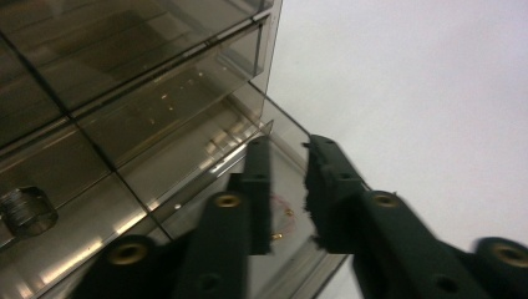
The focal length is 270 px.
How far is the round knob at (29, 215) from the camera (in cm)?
7.2
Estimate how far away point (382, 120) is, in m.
0.178
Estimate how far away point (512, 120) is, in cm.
19.3
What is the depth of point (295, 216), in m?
0.137
